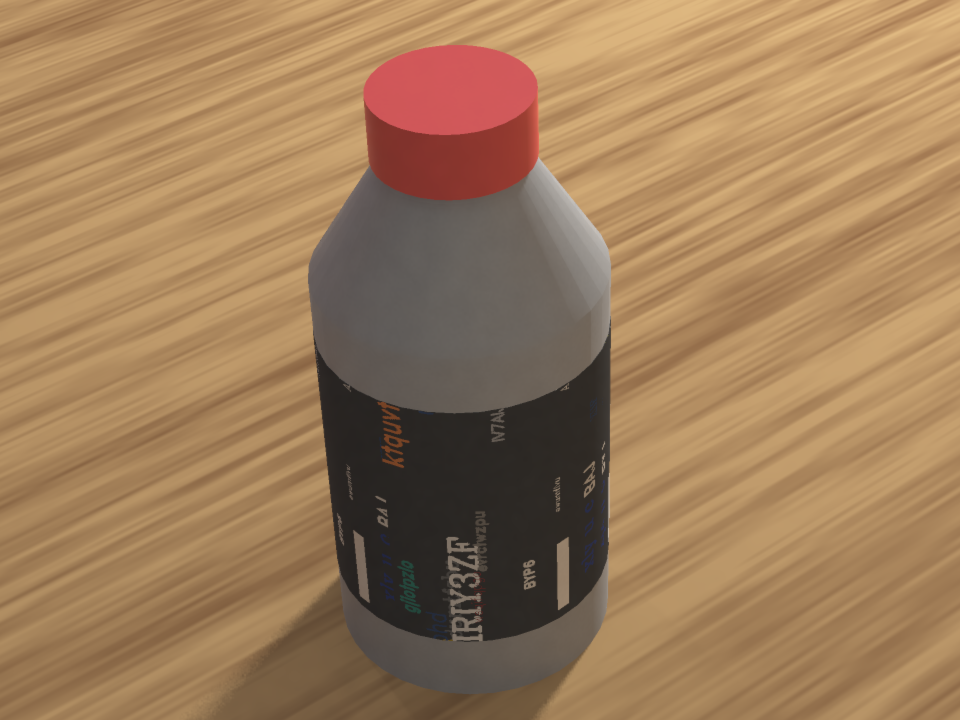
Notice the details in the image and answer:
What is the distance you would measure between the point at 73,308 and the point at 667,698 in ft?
0.634

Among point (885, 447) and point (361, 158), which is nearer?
point (885, 447)

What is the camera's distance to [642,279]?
0.505 meters

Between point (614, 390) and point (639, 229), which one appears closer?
point (614, 390)

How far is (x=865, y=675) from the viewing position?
399 millimetres

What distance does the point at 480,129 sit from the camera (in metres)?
0.333

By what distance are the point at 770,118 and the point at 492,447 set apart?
0.770 feet

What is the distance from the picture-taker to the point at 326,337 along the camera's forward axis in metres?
0.360

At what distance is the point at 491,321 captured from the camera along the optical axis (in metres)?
0.345

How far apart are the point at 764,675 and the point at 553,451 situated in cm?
7.2

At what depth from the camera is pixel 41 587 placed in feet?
1.397

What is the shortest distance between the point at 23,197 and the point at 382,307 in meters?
0.226

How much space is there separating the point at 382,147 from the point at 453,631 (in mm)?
101

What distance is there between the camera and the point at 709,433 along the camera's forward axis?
458 mm

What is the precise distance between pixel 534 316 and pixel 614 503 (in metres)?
0.103

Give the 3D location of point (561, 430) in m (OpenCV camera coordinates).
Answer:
(0.015, 0.013, 0.364)

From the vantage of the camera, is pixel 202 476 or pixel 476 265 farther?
pixel 202 476

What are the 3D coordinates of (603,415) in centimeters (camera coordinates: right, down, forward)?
(2.3, 1.0, 37.7)

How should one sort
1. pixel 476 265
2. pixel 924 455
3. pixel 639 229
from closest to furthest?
pixel 476 265, pixel 924 455, pixel 639 229

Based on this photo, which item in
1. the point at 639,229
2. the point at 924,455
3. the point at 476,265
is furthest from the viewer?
the point at 639,229

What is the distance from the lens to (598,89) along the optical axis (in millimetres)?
579

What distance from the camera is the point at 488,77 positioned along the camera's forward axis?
0.347 meters

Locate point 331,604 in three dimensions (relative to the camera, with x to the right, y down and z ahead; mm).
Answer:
(-31, 51, 419)
